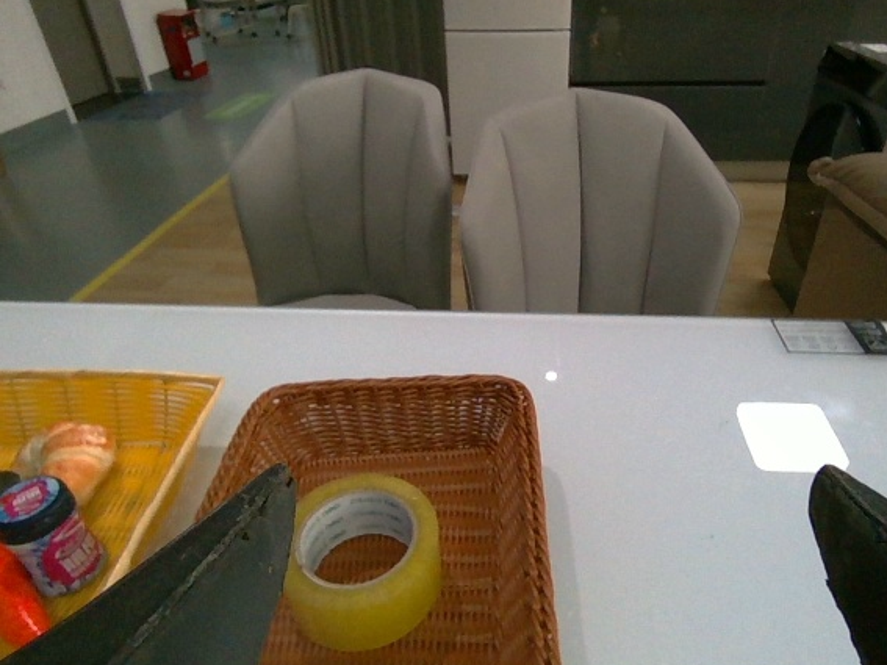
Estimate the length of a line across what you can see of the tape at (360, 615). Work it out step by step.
Real span ≈ 12.1 cm
Edge pixels: (362, 474), (362, 650)
Span in pixels = 650 - 474 = 176 px
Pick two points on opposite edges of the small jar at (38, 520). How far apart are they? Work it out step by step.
Real span ≈ 8.8 cm
Edge pixels: (16, 483), (78, 588)
Span in pixels = sqrt((78 - 16)^2 + (588 - 483)^2) = 122 px
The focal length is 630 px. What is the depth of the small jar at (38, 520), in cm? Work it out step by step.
Distance = focal length * real span / span in pixels = 630 * 8.8 / 122 = 45.4 cm
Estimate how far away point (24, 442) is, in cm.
59.3
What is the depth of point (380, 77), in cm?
115.3
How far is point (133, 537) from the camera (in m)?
0.44
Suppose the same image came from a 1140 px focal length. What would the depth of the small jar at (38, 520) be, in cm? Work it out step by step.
Distance = focal length * real span / span in pixels = 1140 * 8.8 / 122 = 82.2 cm
